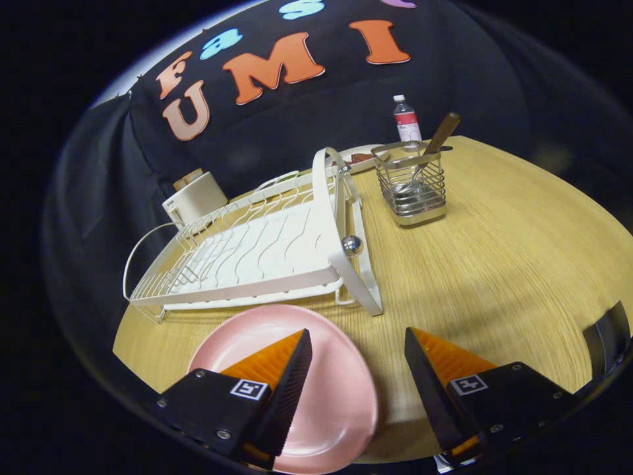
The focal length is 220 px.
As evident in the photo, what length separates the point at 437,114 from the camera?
53.7cm

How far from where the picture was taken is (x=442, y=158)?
0.404 m

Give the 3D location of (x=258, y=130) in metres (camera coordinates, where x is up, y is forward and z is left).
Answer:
(0.451, 0.692, 0.232)

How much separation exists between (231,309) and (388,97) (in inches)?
30.47

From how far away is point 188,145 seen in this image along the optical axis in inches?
29.70

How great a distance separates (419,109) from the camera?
1.784 ft

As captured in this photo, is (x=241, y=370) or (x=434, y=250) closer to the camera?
(x=241, y=370)

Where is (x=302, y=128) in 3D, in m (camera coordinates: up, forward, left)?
(0.437, 0.670, 0.067)

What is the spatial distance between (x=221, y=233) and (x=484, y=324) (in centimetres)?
50.6

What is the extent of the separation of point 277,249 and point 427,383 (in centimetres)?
28.8

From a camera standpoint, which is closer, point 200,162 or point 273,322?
point 273,322

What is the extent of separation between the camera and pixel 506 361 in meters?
0.081

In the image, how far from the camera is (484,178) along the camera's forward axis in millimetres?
280

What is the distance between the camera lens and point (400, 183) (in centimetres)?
22.3

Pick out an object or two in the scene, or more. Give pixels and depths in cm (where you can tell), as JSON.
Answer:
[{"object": "white toaster", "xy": [194, 194], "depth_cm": 57.7}, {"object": "pink plate", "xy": [334, 389]}, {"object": "metal wire basket", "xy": [413, 188]}, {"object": "wooden table", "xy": [506, 263], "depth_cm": 14.7}, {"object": "red label", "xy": [406, 120], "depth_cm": 43.8}, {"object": "brown wooden handle", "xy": [437, 142], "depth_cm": 16.8}]

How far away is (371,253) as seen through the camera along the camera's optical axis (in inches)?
9.54

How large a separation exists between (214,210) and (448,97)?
0.907 m

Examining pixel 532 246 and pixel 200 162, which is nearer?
pixel 532 246
